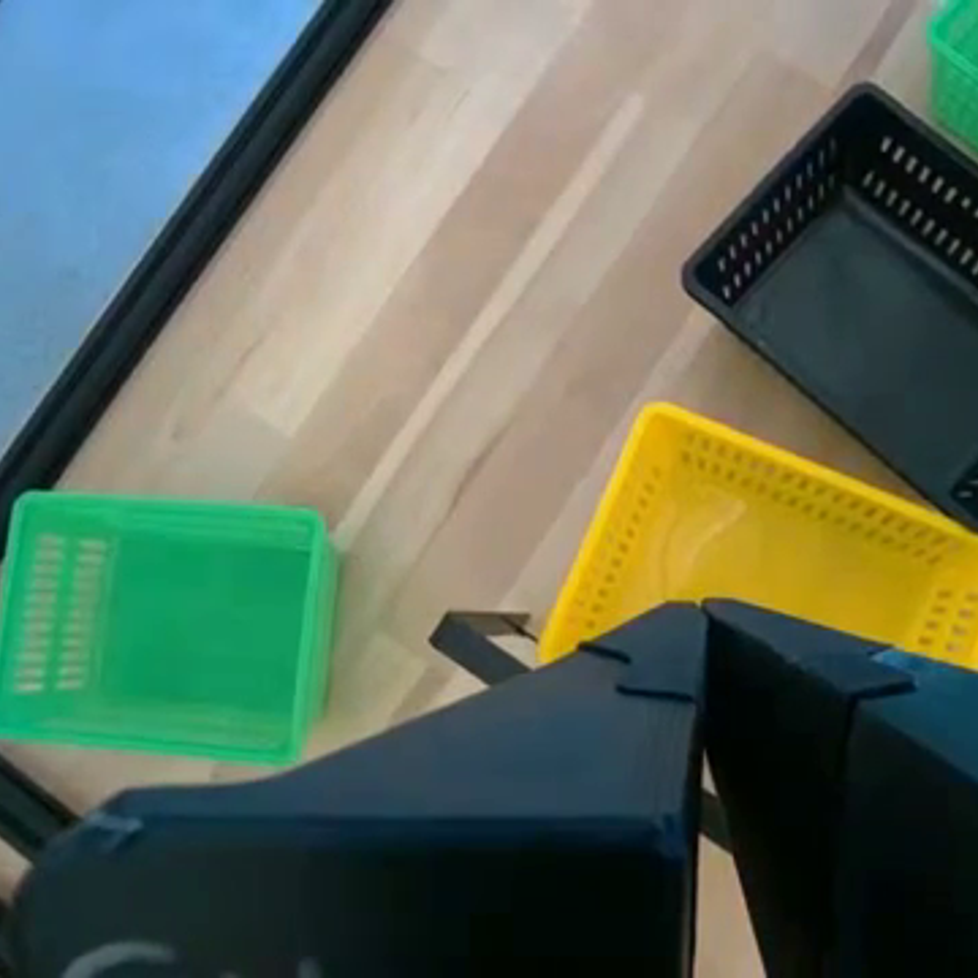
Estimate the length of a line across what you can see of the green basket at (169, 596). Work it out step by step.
Physical size: about 11.2 cm
Opposite edges: (150, 750), (173, 503)
Size in the image = sqrt((173 - 150)^2 + (750 - 503)^2) = 248 px
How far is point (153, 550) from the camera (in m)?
0.449
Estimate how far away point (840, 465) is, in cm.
42.6
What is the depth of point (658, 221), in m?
0.459
